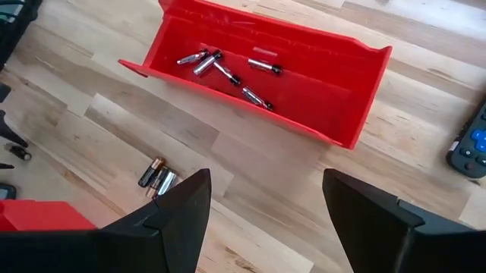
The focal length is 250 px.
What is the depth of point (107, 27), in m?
0.43
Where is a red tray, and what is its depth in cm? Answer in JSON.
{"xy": [321, 93], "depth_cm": 33.2}
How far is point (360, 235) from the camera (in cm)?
7.8
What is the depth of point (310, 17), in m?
0.36
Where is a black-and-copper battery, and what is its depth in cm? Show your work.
Pixel: (149, 175)
Endpoints: (142, 186), (162, 157)
Size in the image = √((162 - 142)² + (186 - 157)²) = 35 px
Physical size ≈ 5.0 cm
Distance = focal length × physical size / size in the image = 250 × 5.0 / 35 = 35.7 cm
